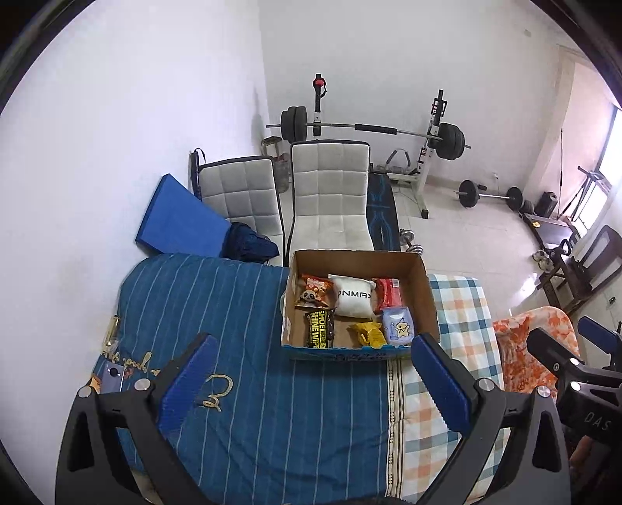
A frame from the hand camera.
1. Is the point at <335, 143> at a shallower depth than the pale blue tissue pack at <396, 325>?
No
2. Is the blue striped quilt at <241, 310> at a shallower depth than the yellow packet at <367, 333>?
No
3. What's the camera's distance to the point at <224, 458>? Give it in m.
0.361 m
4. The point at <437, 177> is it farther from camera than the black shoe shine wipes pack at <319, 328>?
Yes
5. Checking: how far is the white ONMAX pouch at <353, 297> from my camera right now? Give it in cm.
54.8 cm
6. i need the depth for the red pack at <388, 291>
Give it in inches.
22.4 in
